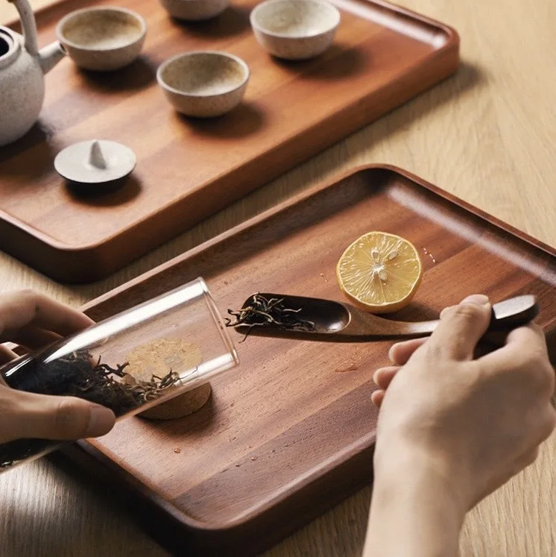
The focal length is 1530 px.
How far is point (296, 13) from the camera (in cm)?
122.8
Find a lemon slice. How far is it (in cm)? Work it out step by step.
Location: (380, 272)
Opposite edges: (336, 275), (422, 268)
Span in pixels = sqrt((422 - 336)^2 + (275 - 268)^2) = 86 px
True span: about 5.3 cm
Distance = focal length * true span / span in pixels = 1530 * 5.3 / 86 = 94.3 cm
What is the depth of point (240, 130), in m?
1.108
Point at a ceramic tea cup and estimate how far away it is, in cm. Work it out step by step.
Location: (203, 82)
Opposite edges: (158, 82), (247, 82)
Span in pixels = 247 - 158 = 89 px
True span: about 6.7 cm
Distance = focal length * true span / span in pixels = 1530 * 6.7 / 89 = 115.2 cm
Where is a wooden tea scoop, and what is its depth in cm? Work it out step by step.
Location: (353, 319)
Opposite edges: (228, 323), (534, 317)
Span in pixels = sqrt((534 - 228)^2 + (323 - 317)^2) = 306 px
True span: about 18.0 cm
Distance = focal length * true span / span in pixels = 1530 * 18.0 / 306 = 90.0 cm
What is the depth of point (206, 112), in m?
1.110
